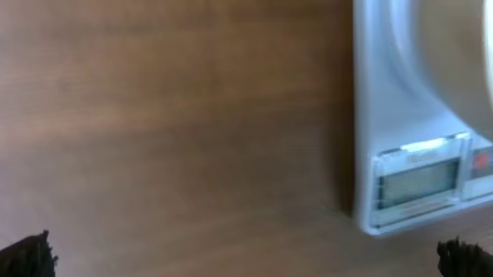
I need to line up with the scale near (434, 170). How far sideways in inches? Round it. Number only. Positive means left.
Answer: -4
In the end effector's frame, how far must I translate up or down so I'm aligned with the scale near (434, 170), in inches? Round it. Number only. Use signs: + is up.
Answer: -3
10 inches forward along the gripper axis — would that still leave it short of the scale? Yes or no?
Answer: No.
